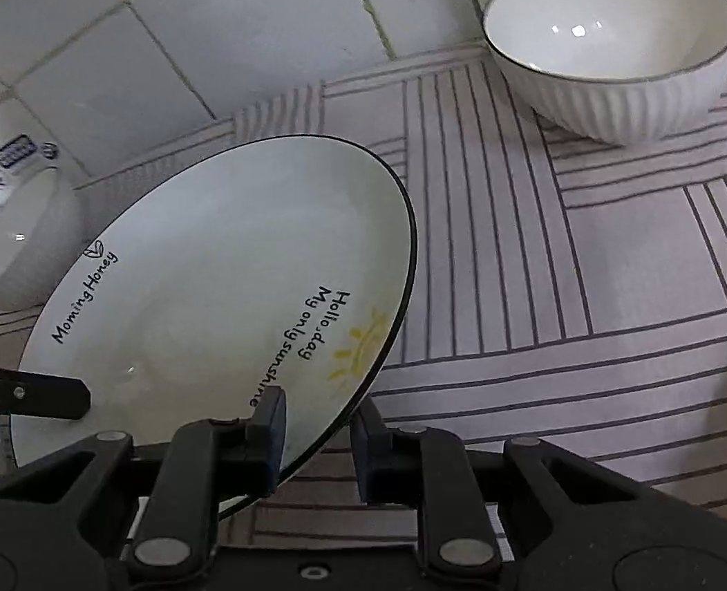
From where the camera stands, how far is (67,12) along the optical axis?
0.967ft

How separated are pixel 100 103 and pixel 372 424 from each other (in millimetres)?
385

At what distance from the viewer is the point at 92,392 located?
20.3 centimetres

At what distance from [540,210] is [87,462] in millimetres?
195

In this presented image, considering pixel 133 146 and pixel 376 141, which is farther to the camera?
pixel 133 146

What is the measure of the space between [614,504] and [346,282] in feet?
0.431

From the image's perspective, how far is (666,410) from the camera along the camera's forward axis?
14.7 centimetres

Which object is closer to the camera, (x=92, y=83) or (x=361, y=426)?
(x=361, y=426)

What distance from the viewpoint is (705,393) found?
14.3 cm

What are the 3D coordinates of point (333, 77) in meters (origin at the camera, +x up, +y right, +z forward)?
(0.156, -0.019, 0.348)

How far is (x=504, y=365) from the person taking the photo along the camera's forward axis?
7.14 inches

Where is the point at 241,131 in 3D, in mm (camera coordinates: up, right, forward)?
(118, -86, 350)

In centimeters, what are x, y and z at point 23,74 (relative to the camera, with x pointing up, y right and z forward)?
(18.7, -28.0, 33.5)

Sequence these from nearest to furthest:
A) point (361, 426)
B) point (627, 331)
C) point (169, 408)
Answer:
1. point (361, 426)
2. point (627, 331)
3. point (169, 408)

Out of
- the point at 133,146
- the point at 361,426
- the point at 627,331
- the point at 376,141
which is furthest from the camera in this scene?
the point at 133,146

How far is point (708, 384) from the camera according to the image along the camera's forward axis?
0.144 m

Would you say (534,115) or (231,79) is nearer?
(534,115)

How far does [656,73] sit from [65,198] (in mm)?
368

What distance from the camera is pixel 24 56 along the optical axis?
32.1cm

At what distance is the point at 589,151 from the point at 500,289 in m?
0.086

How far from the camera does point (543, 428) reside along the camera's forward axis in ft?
0.531

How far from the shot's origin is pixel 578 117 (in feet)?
0.617

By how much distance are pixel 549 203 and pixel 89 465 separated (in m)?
0.199
